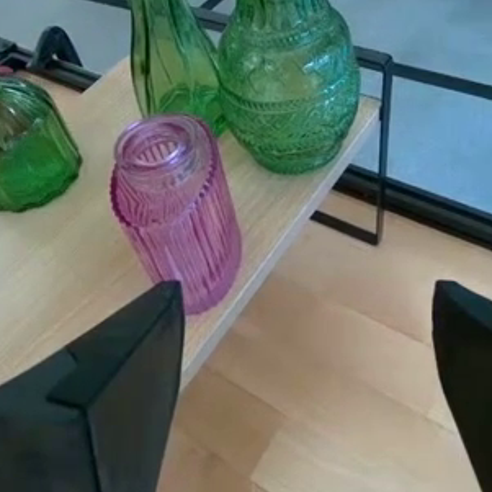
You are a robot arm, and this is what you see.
length the pink ribbed vase seen at (169,187) please -> 9.1 cm
What's the 3D distance the pink ribbed vase seen at (169,187) to the green vase seen at (2,134)? -> 13.2 cm
How far away does the pink ribbed vase seen at (169,187) sit from the point where this was shot? -> 20.7 cm
